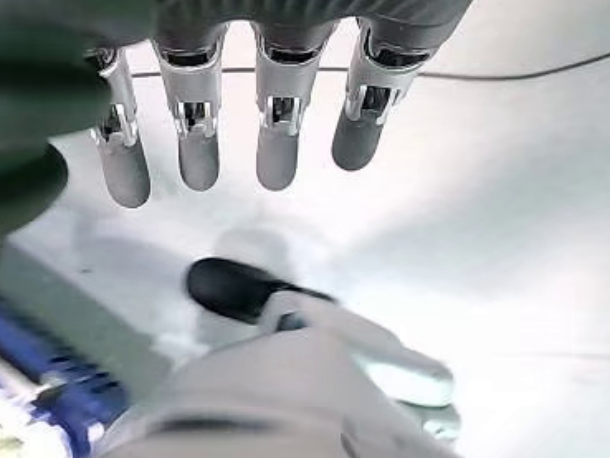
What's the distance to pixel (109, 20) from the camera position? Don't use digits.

Five centimetres

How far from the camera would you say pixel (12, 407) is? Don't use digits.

Thirty centimetres

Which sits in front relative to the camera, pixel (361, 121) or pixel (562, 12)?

Pixel (361, 121)

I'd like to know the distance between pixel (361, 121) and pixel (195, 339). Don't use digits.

Fifty-two centimetres

